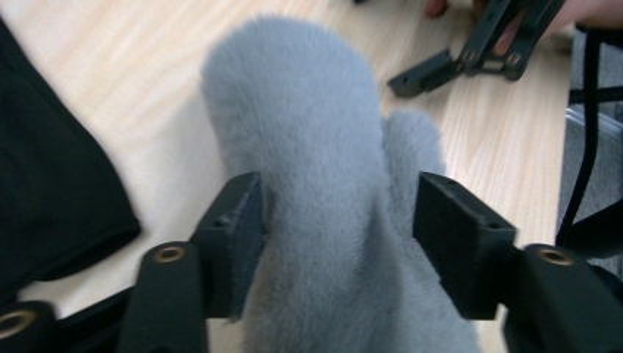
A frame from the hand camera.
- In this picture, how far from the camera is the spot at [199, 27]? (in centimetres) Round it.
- roughly 21 cm
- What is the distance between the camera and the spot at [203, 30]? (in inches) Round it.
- roughly 8 in
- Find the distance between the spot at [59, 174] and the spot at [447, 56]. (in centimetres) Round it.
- roughly 21 cm
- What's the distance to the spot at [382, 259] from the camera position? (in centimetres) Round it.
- roughly 14 cm
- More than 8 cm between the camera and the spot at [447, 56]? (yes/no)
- yes
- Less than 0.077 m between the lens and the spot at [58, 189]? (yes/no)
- no
